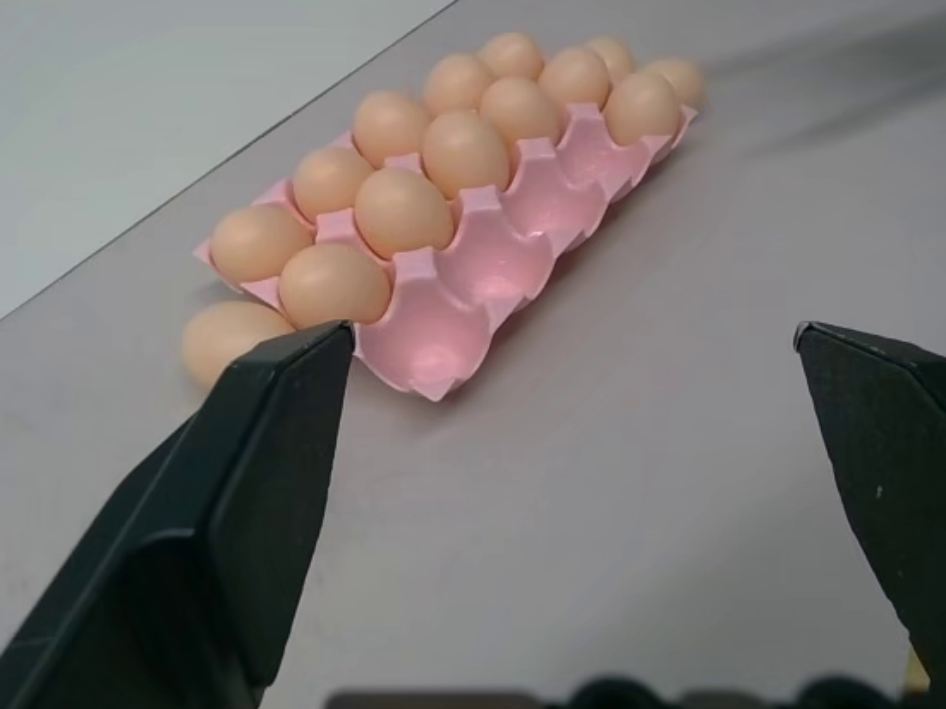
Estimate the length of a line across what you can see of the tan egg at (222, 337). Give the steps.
Physical size ≈ 3.6 cm
Endpoints: (184, 364), (266, 307)
Apparent size = √((266 - 184)² + (364 - 307)²) = 100 px
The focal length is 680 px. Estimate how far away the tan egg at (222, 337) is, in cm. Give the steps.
Depth = focal length × physical size / apparent size = 680 × 3.6 / 100 = 24.5 cm
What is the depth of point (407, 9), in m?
0.491
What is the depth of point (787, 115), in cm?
39.7
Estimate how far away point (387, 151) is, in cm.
32.1
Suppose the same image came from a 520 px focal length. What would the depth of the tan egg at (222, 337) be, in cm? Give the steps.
Depth = focal length × physical size / apparent size = 520 × 3.6 / 100 = 18.7 cm
